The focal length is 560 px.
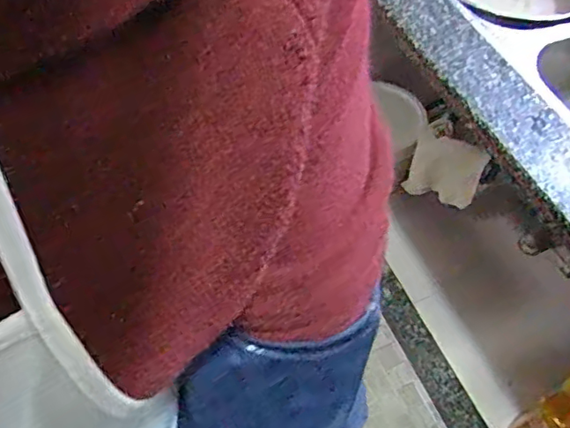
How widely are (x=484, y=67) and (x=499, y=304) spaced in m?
0.551

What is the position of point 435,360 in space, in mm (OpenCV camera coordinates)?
(325, 311, 1205)

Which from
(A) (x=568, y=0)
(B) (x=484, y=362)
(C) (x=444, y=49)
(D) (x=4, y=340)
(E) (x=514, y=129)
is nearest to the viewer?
(D) (x=4, y=340)

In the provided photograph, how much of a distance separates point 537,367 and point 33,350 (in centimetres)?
108.0

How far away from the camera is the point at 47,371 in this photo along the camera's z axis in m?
0.161

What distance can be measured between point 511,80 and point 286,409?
62.7 centimetres

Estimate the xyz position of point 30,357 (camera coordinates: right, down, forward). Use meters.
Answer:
(-0.069, 0.039, 0.155)

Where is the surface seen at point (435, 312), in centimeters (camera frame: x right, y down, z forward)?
(33.3, 21.5, 123.1)

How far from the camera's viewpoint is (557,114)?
0.732 metres

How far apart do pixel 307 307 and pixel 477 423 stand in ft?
3.379

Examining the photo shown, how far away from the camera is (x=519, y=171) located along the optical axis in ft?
2.255

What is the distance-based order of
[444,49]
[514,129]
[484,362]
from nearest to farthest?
[514,129] < [444,49] < [484,362]

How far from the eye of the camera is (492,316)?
3.741ft

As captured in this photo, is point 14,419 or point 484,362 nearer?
point 14,419

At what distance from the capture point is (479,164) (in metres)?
1.039

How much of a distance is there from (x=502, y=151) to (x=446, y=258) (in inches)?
22.04

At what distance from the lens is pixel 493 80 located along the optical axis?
0.752 metres

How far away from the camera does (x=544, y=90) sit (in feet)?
2.538

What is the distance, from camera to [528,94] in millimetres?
732

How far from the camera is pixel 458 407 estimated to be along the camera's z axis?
45.48 inches

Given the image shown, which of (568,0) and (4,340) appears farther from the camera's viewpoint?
(568,0)

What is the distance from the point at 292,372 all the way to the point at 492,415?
0.993 m

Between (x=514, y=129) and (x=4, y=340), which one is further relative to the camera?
(x=514, y=129)
